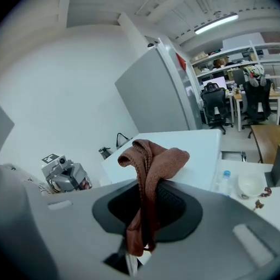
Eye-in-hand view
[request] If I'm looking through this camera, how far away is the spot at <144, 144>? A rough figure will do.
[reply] 112 mm
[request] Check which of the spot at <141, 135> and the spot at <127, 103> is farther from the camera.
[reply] The spot at <127, 103>
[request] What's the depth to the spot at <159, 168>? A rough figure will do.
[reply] 94 mm
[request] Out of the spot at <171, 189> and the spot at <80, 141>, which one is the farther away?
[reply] The spot at <80, 141>
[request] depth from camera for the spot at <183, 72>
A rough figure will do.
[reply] 445 mm
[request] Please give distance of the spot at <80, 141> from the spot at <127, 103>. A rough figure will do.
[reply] 559 mm
